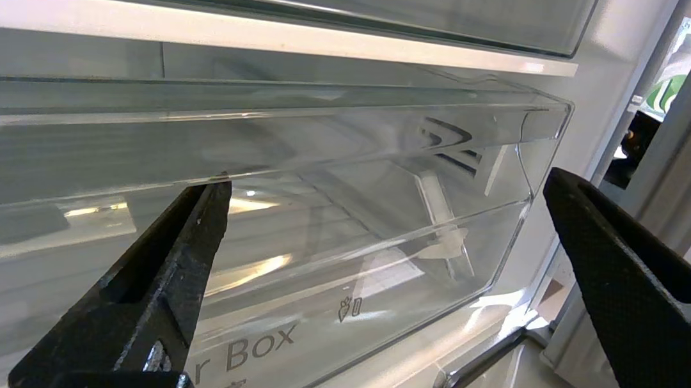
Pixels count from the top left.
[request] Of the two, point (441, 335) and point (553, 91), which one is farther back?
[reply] point (441, 335)
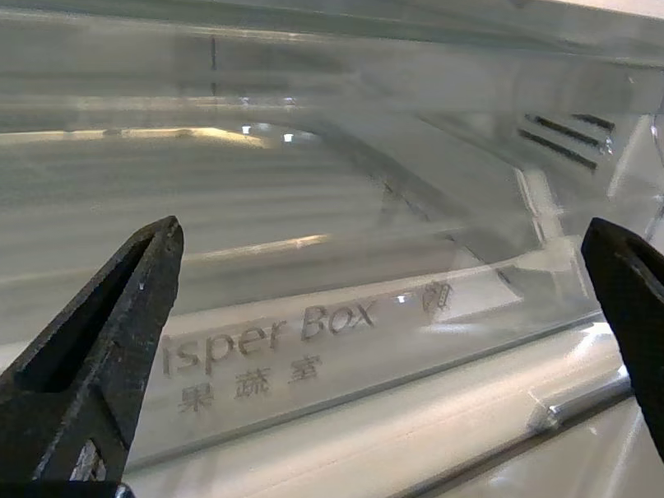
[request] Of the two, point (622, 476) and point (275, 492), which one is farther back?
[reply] point (622, 476)
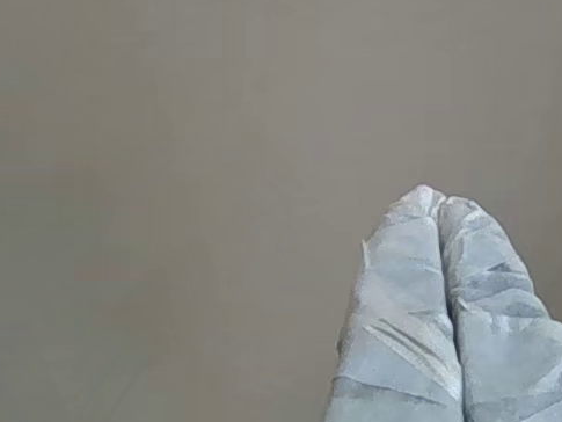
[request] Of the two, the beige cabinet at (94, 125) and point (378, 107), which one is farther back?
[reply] point (378, 107)
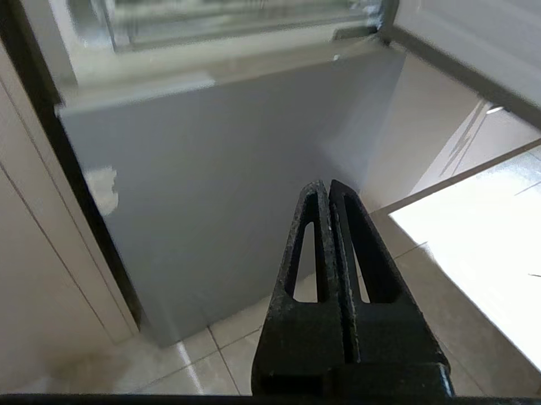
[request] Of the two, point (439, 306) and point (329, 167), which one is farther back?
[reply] point (439, 306)
